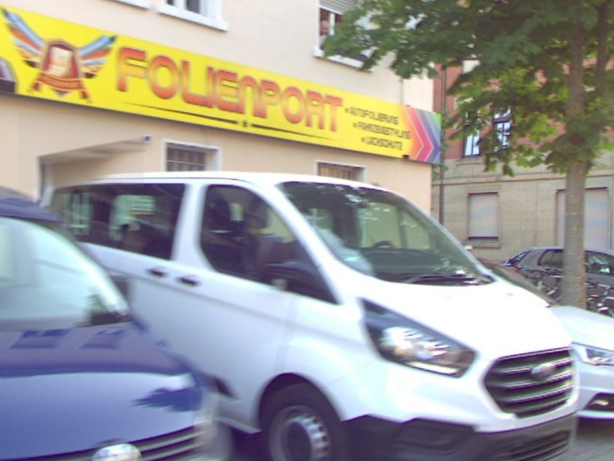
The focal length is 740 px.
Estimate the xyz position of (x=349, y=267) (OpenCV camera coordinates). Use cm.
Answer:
(23, 21, 443)

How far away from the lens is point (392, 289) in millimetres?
4252

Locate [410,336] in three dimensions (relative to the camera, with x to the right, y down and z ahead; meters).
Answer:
(0.57, 0.58, 4.30)

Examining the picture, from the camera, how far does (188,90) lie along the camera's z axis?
10.7 metres

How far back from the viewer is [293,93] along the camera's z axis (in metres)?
12.5

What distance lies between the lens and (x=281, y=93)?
40.2 ft

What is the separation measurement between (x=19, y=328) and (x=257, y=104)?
9.01m

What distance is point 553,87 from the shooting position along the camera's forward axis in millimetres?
10396

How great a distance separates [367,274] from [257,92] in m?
7.89

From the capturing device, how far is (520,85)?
430 inches

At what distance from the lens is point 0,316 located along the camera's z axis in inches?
126

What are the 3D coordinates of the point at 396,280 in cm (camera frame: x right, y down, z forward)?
(49, 28, 436)

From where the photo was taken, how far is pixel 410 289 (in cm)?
431

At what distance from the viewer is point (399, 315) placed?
13.6 feet
